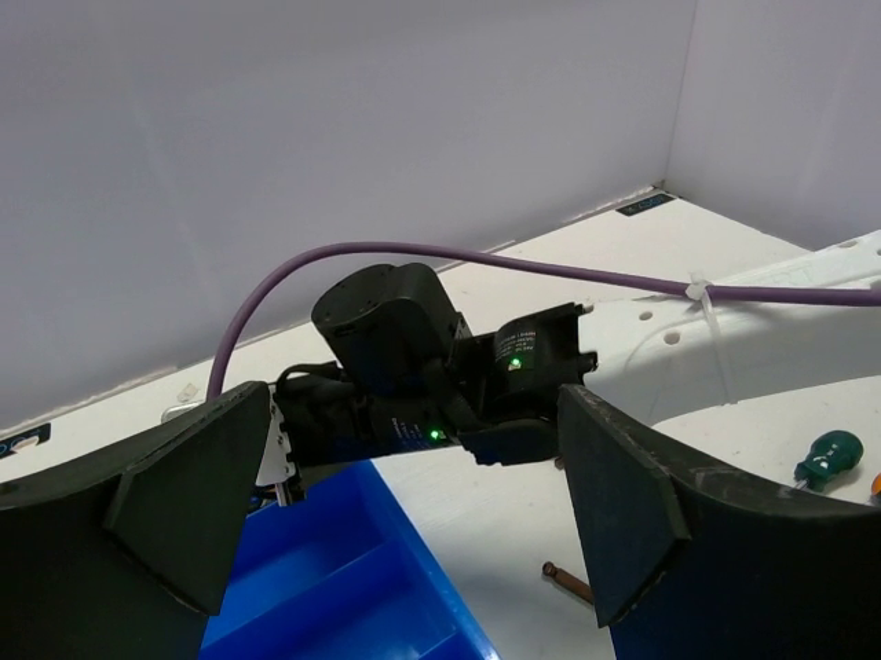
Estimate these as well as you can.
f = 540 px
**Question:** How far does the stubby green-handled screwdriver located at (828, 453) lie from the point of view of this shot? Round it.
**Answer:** 46 centimeters

